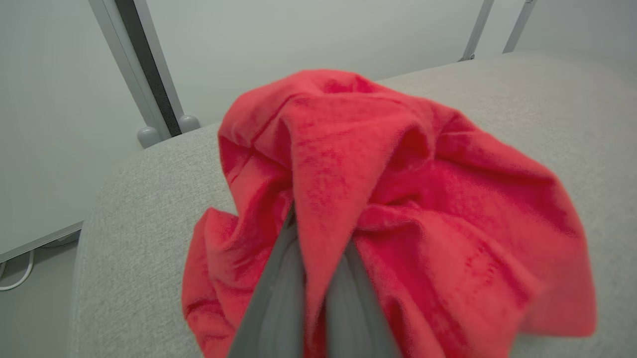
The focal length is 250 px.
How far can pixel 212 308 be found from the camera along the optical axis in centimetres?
10.5

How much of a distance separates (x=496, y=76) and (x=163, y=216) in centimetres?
47.5

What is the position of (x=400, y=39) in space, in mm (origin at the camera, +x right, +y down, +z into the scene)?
(252, -416, 712)

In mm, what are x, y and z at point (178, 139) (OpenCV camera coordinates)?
(-155, -43, 271)

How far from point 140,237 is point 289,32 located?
0.514 metres

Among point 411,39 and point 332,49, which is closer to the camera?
point 332,49

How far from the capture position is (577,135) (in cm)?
23.8

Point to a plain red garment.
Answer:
(398, 198)

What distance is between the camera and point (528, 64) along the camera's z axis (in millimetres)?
426

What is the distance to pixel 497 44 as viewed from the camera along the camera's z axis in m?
0.871

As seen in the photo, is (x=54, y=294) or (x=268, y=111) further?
(x=54, y=294)

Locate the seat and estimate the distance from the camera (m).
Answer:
[139, 238], 0.169 m

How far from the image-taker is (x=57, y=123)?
1.275 ft

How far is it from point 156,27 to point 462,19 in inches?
36.35

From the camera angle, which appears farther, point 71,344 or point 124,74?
point 124,74

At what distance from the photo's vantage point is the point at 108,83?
0.402 metres

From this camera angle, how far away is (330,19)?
1.830 ft

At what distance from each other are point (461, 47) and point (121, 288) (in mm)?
1165

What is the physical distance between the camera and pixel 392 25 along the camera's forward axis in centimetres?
66.4
